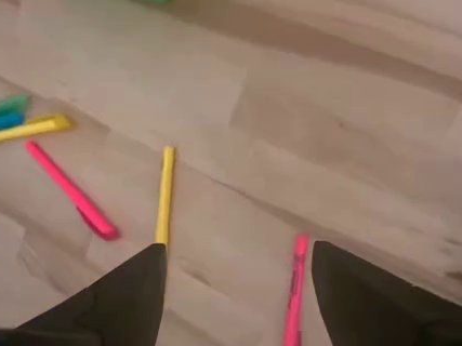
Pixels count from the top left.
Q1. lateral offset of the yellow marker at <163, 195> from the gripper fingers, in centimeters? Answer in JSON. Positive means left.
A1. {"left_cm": 5.1}

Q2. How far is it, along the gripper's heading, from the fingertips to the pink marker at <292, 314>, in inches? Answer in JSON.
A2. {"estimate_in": 5.7}

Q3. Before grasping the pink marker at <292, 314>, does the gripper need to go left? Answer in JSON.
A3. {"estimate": false}

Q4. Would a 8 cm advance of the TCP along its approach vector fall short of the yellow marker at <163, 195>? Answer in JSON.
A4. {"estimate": true}

